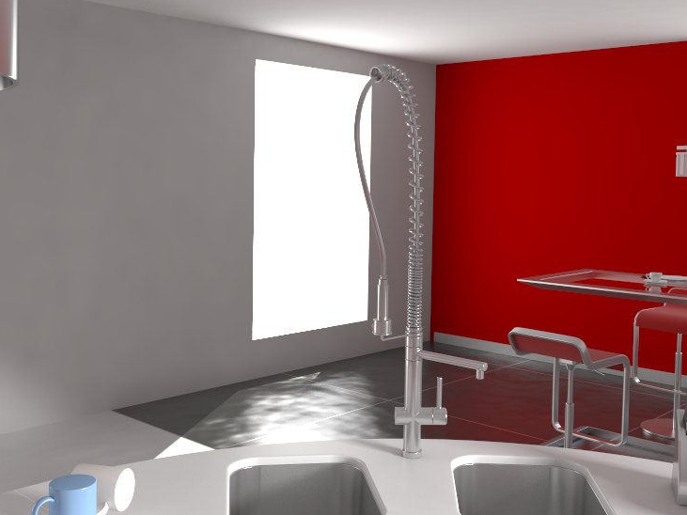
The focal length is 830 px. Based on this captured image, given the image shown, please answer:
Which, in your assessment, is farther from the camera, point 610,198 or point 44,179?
point 610,198

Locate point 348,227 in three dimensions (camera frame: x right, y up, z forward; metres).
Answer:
(0.04, 0.26, 7.36)

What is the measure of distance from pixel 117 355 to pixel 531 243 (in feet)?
11.7

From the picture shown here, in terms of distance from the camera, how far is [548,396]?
599cm

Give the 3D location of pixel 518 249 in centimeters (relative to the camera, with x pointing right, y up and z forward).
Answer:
(152, 7, 722)

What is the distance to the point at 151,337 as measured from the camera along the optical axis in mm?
5674

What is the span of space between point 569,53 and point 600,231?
1491 mm

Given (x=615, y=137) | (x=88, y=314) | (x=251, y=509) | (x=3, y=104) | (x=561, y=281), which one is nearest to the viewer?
(x=251, y=509)

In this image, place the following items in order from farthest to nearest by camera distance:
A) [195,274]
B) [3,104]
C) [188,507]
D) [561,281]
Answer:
[195,274]
[3,104]
[561,281]
[188,507]

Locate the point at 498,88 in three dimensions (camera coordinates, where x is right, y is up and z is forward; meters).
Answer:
(1.36, 1.48, 7.25)

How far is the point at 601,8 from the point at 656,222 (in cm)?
200

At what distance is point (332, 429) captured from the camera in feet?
16.9

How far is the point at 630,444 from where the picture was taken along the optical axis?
16.2 feet

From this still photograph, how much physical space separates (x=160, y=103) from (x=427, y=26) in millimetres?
1913

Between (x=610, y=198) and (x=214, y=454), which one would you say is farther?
(x=610, y=198)

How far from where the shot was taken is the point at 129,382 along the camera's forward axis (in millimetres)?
5576

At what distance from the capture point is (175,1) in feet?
16.7

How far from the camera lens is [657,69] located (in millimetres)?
6272

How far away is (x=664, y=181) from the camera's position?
629cm

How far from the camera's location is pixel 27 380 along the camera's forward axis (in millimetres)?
5062

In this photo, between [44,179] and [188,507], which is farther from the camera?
[44,179]

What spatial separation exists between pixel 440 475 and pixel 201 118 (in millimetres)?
4362

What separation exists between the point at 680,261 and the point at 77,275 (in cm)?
432
